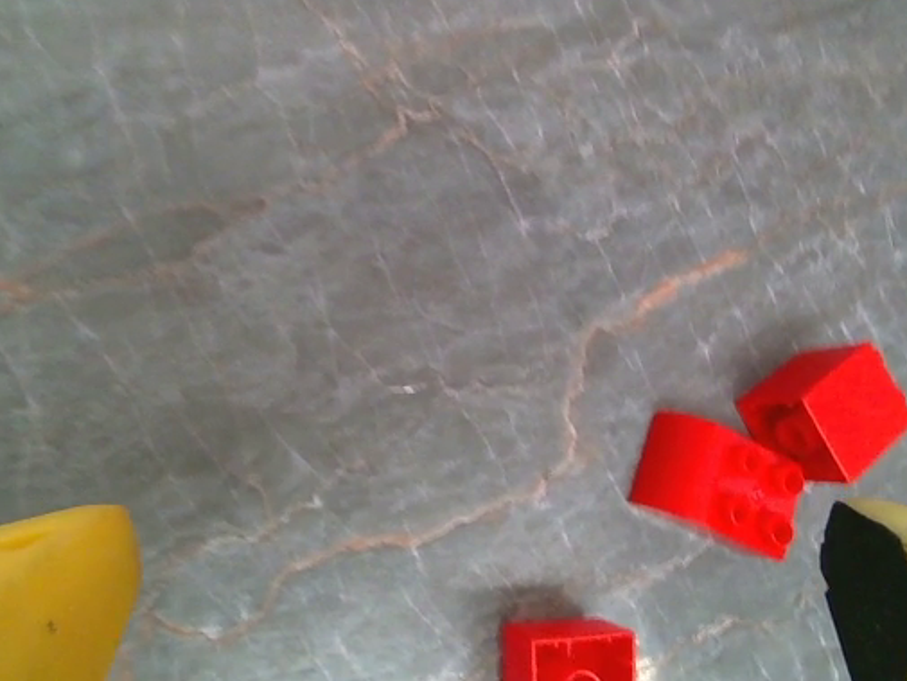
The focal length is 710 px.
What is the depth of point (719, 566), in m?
0.23
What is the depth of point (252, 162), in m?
0.21
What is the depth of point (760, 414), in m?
0.24
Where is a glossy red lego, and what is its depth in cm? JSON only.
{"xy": [830, 408], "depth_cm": 22.4}
